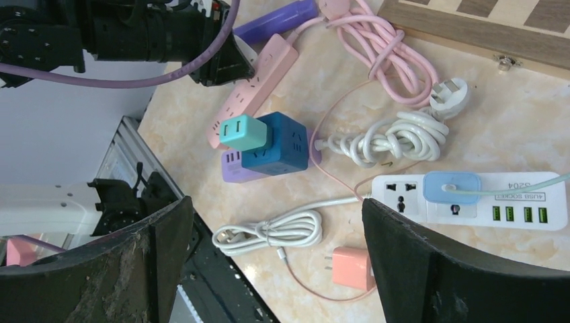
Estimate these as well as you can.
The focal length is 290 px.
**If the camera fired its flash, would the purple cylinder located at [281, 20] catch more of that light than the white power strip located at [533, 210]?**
no

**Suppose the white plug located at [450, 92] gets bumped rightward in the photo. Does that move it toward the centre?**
no

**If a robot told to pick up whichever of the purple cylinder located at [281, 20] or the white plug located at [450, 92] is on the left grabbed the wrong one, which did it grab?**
the white plug

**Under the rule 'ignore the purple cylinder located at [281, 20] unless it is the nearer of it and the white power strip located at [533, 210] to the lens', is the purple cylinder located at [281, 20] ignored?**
yes

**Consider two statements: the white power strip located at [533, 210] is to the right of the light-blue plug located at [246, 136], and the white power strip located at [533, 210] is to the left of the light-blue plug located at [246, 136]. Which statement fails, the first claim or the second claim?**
the second claim

